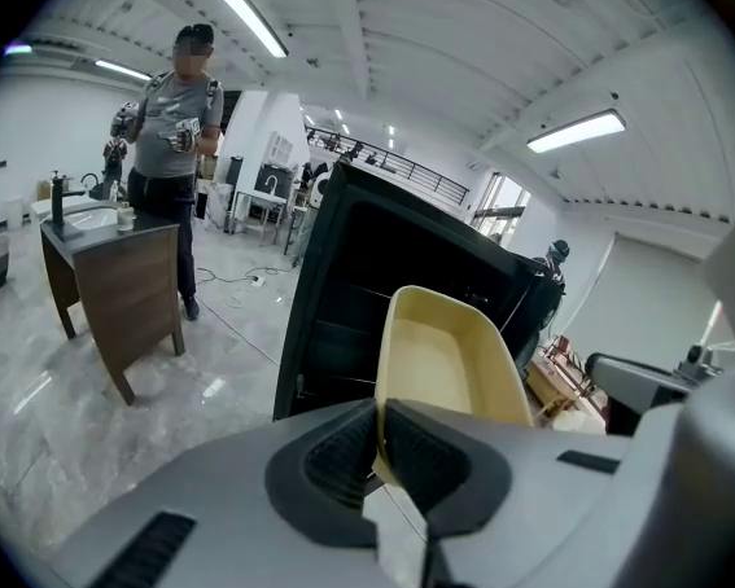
> Point to any container, then give the depth in meters.
(446, 358), 0.17 m
